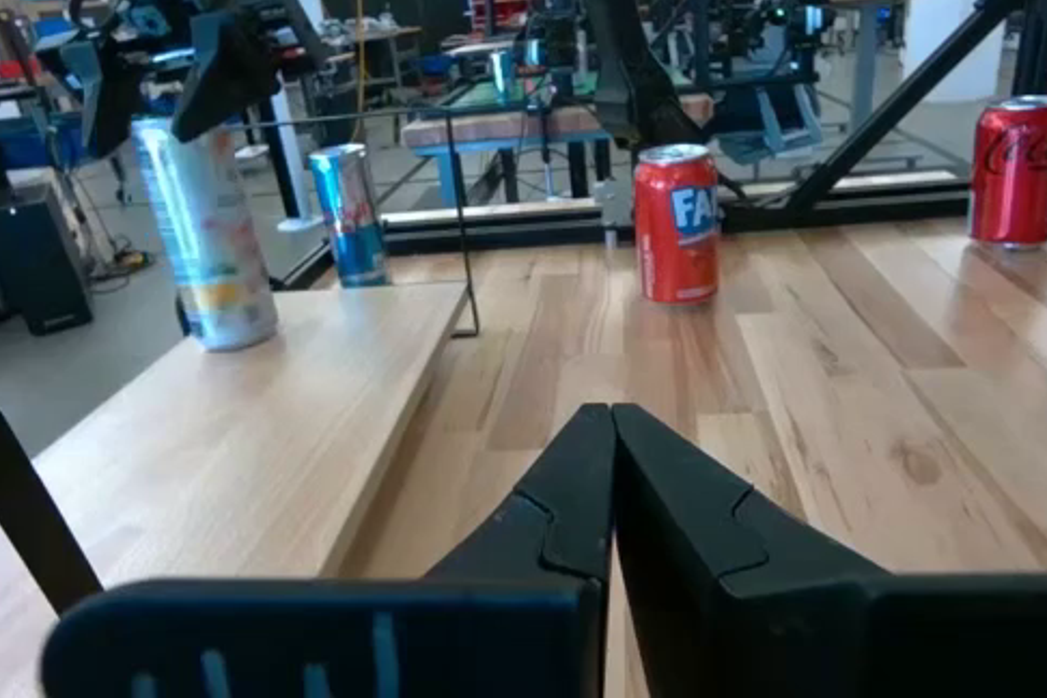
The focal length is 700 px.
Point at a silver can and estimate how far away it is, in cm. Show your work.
Position in the image: (188, 169)
Endpoints: (164, 241), (251, 217)
Size in the image = sqrt((251 - 164)^2 + (241 - 217)^2) = 90 px
True size: about 5.6 cm
Distance = focal length * true size / size in the image = 700 * 5.6 / 90 = 43.6 cm
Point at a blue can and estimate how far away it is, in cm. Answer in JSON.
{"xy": [337, 162], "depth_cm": 64.7}
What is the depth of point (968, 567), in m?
0.300
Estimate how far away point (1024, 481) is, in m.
0.345
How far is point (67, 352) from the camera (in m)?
3.019
